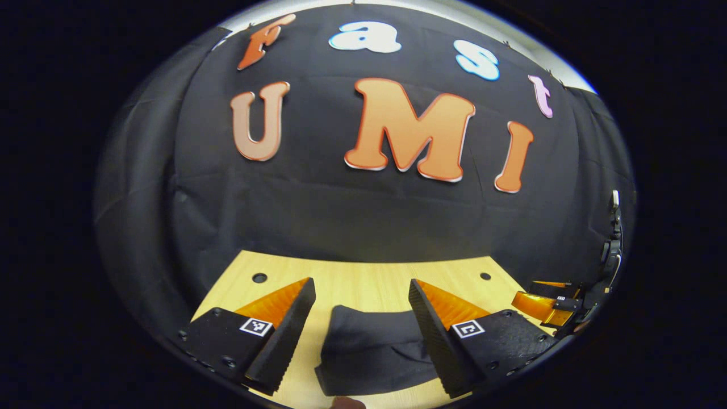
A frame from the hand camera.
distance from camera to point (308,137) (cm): 42.0
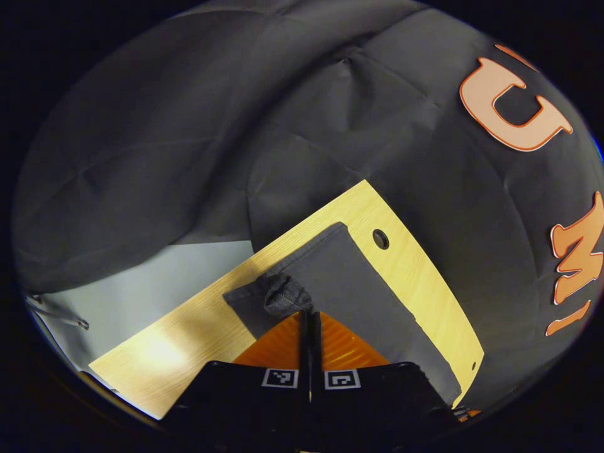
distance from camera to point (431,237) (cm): 48.0
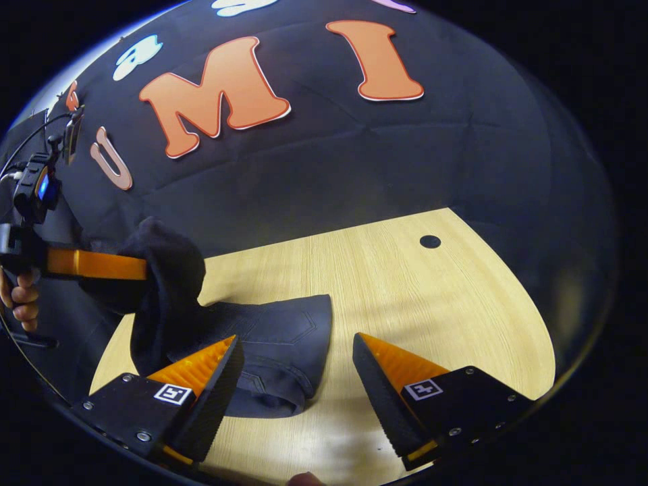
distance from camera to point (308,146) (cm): 44.0
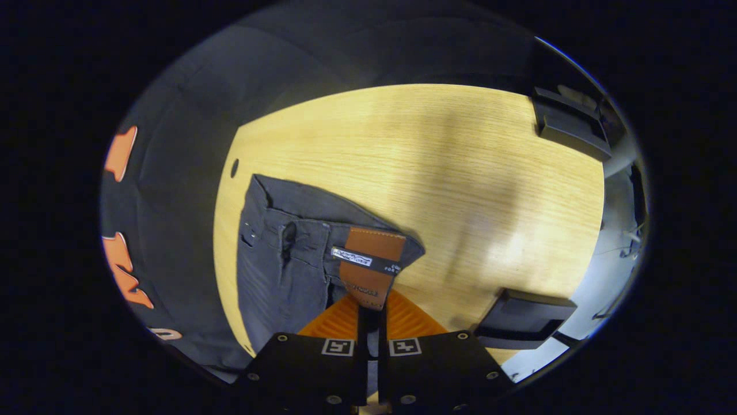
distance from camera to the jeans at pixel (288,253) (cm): 18.1
